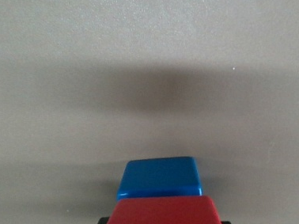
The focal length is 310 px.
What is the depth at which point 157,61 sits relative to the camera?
0.675 feet

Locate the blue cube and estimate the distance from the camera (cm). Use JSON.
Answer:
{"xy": [160, 177], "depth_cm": 18.9}

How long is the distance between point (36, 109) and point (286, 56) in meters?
0.173

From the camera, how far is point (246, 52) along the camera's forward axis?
0.201 meters

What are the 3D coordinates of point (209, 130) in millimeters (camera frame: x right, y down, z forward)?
(43, 13, 214)

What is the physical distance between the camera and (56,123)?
219 mm

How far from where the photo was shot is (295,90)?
20.4 cm

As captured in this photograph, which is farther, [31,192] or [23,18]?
[31,192]

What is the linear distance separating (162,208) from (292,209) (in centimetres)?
13.3

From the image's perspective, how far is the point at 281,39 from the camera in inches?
7.77

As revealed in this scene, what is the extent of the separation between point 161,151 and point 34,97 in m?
0.093

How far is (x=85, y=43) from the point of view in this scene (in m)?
0.206

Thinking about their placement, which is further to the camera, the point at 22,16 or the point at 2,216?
the point at 2,216

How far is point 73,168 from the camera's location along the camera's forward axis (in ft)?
0.741

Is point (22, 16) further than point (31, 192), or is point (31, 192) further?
point (31, 192)

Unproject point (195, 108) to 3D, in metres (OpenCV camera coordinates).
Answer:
(0.032, -0.003, 0.211)

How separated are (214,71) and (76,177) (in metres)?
0.124

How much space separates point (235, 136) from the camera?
0.702 ft
